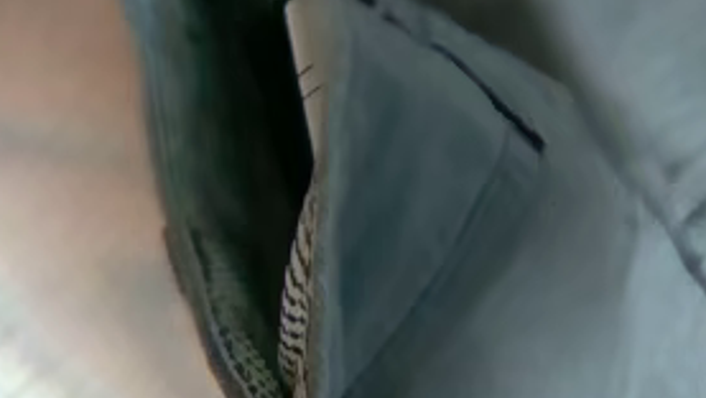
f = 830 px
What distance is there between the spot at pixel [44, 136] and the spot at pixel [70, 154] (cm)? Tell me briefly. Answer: approx 0.9 centimetres
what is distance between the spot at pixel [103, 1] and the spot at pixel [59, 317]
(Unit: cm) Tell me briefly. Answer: Close to 10.0 centimetres.
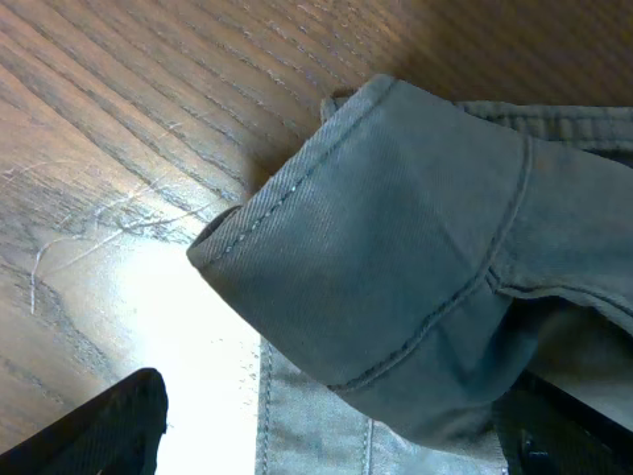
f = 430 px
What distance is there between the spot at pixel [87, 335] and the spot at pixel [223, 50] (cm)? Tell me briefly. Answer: approx 10.1 centimetres
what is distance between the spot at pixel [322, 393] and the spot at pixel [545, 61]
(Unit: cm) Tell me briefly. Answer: Close to 12.6 centimetres.
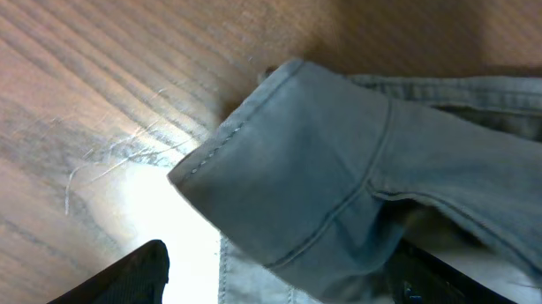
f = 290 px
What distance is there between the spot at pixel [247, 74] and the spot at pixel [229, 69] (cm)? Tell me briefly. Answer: approx 0.8 centimetres
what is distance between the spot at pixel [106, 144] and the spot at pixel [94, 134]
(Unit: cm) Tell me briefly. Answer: Close to 0.7 centimetres.
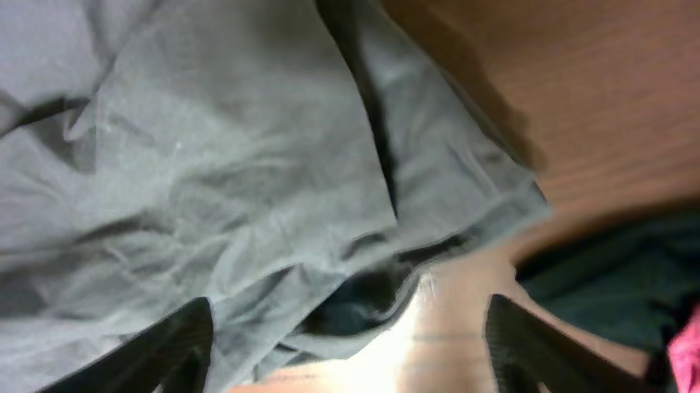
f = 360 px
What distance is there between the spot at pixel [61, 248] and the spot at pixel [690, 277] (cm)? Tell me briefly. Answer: approx 35.2 centimetres
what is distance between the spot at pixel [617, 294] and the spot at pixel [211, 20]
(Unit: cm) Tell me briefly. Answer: Close to 24.3 centimetres.
